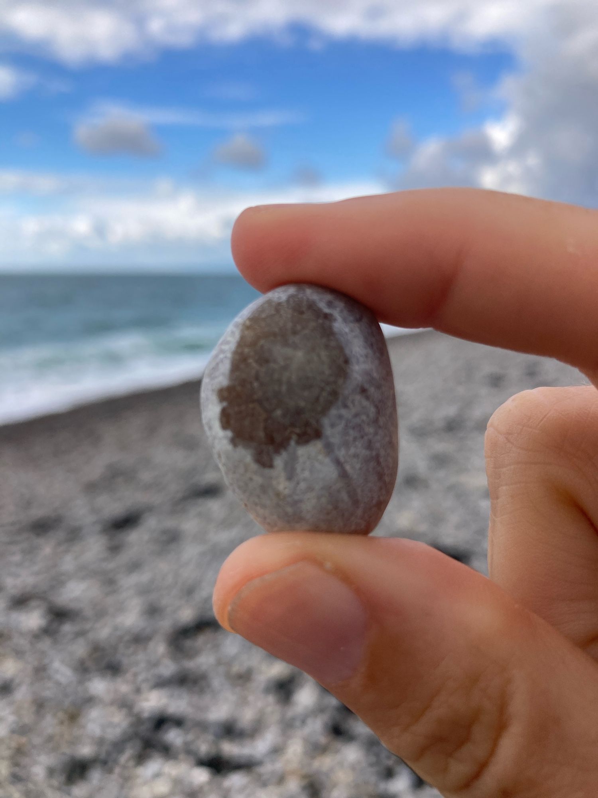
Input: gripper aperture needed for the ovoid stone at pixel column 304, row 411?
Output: ~0.9 inches
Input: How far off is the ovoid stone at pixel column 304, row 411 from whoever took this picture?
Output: ~4.0 inches
